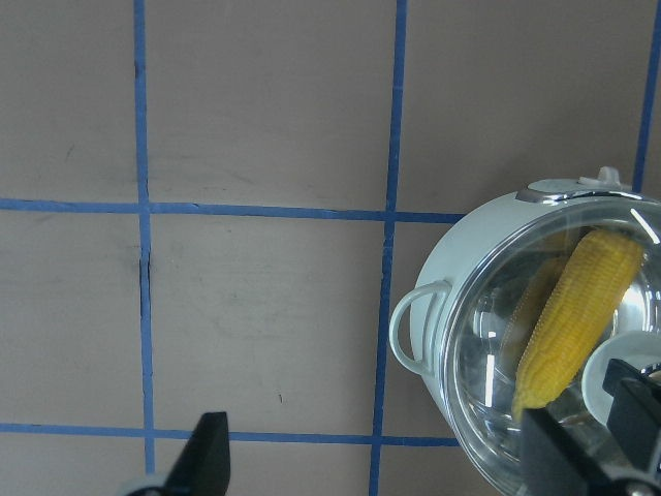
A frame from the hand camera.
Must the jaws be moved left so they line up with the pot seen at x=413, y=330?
no

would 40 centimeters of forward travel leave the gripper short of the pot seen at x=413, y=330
no

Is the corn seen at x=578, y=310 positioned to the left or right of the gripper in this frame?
right

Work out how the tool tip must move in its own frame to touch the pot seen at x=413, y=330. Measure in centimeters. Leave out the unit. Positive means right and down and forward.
[5.7, 3.9, 25.1]

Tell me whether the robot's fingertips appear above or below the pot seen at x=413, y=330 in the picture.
below

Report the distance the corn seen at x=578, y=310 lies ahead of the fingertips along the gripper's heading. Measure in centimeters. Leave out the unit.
23.0

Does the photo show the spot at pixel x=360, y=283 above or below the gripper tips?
above

